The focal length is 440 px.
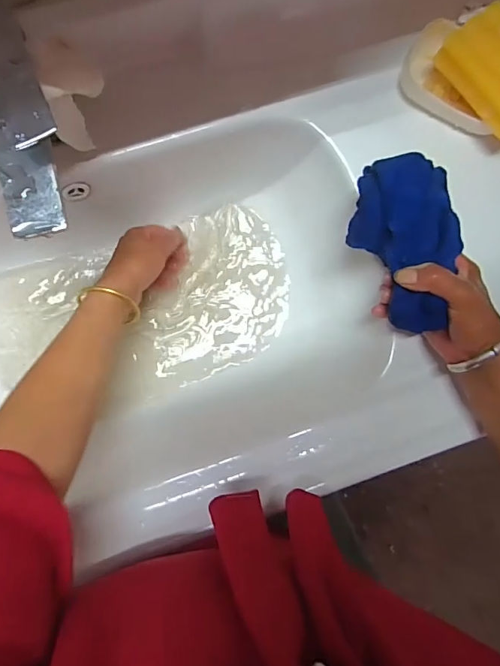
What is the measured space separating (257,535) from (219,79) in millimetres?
402

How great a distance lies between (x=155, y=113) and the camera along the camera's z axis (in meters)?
0.415

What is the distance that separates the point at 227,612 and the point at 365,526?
3.963 ft

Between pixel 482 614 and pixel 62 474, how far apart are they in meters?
1.359

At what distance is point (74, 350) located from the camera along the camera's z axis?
356mm

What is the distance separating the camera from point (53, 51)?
308 mm

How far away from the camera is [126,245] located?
0.459 metres

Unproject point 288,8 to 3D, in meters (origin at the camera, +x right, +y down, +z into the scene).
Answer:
(0.035, -0.303, 0.399)

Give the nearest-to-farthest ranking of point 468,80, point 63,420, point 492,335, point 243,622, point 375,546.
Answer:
1. point 243,622
2. point 63,420
3. point 492,335
4. point 468,80
5. point 375,546

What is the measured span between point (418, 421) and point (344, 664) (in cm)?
24.9

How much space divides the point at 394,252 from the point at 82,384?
10.87 inches

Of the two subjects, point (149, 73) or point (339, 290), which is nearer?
point (149, 73)

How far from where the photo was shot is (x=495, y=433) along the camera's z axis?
1.240 ft

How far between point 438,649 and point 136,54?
47.9cm

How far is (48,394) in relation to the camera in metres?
0.333

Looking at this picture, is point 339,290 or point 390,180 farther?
point 339,290

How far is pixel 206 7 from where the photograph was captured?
38.2 cm

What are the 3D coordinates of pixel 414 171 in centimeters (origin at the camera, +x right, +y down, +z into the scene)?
(13.1, -13.1, 35.7)

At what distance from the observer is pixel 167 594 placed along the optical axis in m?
0.259

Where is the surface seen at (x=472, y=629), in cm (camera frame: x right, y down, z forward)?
(59.2, 79.2, 127.1)

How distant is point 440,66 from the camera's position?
0.421 meters

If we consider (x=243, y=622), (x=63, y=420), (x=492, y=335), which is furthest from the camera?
(x=492, y=335)

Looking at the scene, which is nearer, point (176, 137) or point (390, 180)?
point (390, 180)
